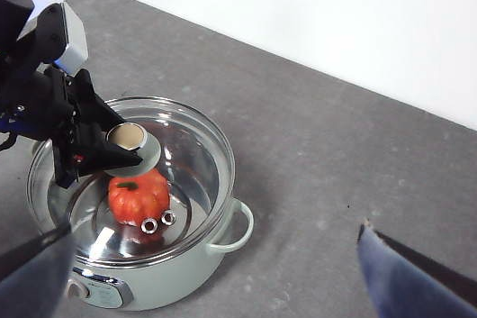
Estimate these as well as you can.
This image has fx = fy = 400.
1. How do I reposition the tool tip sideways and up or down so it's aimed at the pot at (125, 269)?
left: 0.093m, down: 0.185m
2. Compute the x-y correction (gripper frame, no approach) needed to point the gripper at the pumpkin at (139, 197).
left: 0.097m, down: 0.160m
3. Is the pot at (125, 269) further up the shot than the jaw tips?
no
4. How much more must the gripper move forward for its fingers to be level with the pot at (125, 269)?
about 0.229m
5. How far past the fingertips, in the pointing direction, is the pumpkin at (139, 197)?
about 0.340m
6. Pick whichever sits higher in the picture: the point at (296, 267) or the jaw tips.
the jaw tips
